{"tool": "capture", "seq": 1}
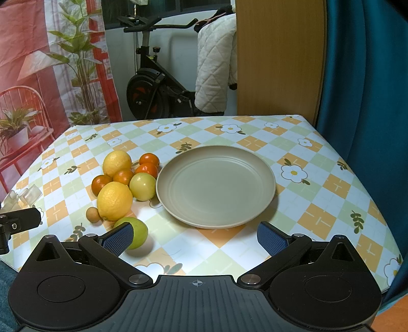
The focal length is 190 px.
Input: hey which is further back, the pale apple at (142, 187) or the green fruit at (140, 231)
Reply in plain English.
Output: The pale apple, by depth.
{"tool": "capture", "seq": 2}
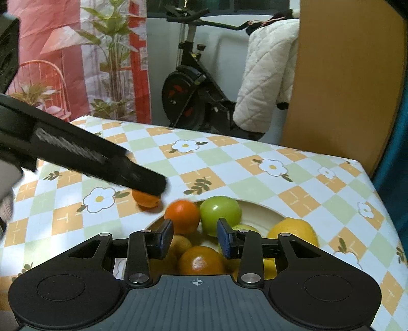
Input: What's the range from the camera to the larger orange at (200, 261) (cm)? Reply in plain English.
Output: Maybe 14.4 cm.
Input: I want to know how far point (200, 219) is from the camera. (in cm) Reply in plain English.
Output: Estimated at 20.1 cm.
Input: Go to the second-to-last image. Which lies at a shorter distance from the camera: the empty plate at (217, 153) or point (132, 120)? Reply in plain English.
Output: The empty plate at (217, 153) is closest.
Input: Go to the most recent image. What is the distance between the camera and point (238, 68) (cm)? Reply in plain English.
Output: Approximately 114.2 cm.
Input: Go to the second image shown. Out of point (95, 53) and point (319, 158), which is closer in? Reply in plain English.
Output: It looks like point (319, 158) is nearer.
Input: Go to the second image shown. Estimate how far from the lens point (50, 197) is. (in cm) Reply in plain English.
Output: The camera is 26.1 cm from point (50, 197).
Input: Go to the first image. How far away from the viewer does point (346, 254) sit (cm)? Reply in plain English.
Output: About 6.2 cm from the camera.
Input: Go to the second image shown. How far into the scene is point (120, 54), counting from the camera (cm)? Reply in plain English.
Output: 83.0 cm from the camera.
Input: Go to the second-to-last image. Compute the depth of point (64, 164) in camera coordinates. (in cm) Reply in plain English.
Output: About 44.2 cm.
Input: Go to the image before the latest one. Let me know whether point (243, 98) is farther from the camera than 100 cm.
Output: no
